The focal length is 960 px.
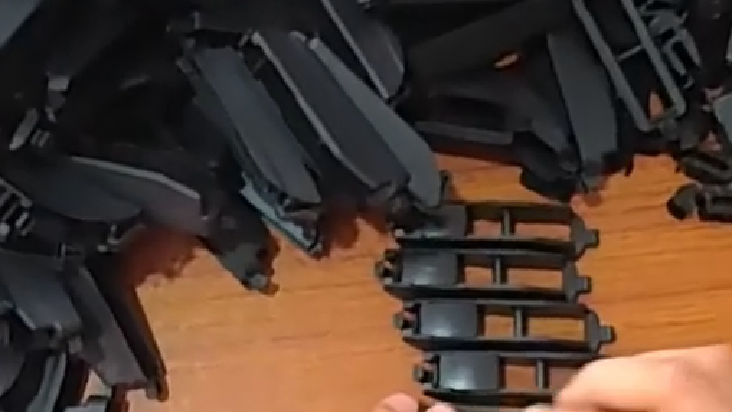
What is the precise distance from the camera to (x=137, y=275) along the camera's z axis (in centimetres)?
36.2

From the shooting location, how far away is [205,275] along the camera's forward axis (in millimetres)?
362

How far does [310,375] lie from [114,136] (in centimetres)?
11.1

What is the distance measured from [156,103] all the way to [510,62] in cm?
14.2

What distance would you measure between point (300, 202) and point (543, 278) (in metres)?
0.10

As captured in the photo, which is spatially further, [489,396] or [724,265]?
[724,265]

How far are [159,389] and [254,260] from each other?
0.192 feet

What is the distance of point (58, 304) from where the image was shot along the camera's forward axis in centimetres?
31.6

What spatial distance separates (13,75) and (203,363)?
0.401 ft

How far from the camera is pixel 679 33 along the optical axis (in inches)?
14.38

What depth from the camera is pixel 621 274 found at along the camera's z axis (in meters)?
0.36

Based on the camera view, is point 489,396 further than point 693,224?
No

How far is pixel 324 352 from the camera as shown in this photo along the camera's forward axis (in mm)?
353

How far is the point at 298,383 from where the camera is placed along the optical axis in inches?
13.76

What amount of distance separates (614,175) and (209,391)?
0.574 ft

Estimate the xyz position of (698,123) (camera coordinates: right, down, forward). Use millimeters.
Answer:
(126, -31, 373)

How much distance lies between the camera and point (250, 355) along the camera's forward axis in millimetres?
352

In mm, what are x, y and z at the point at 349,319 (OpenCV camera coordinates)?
(-6, 42, 355)

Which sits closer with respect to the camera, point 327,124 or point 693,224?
point 327,124

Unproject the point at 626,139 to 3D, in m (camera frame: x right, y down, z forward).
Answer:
(0.098, -0.025, 0.369)

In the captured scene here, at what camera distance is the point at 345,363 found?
0.35m
